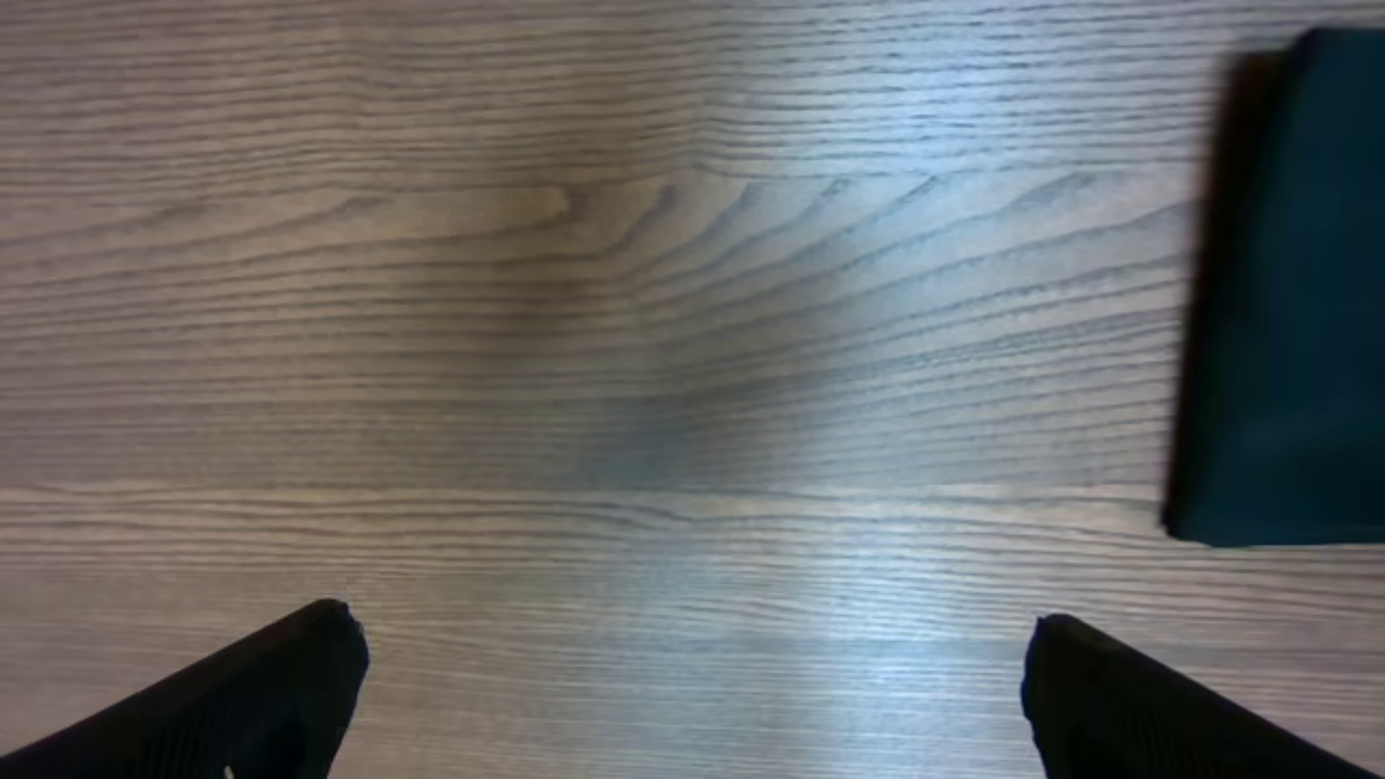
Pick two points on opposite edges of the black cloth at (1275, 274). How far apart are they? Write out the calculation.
Actual size ≈ 16.7 cm
Edge pixels: (1275, 100), (1275, 544)
Size in pixels = 544 − 100 = 444 px
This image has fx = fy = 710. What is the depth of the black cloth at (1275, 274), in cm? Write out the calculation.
Depth = focal length × actual size / size in pixels = 710 × 16.7 / 444 = 26.7 cm
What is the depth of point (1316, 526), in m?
0.271
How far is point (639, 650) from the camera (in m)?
0.316
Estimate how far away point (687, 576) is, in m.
0.303
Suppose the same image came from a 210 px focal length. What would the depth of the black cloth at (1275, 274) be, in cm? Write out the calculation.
Depth = focal length × actual size / size in pixels = 210 × 16.7 / 444 = 7.9 cm
